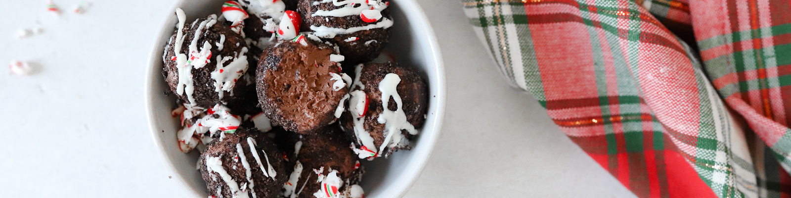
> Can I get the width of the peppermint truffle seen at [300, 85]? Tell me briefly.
About 1.2 inches.
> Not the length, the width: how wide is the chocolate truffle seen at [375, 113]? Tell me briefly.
1.3 inches, roughly.
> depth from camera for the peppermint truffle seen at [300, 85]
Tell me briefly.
It's 6.9 inches away.
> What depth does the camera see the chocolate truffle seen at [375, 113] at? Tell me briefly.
Depth: 7.1 inches.
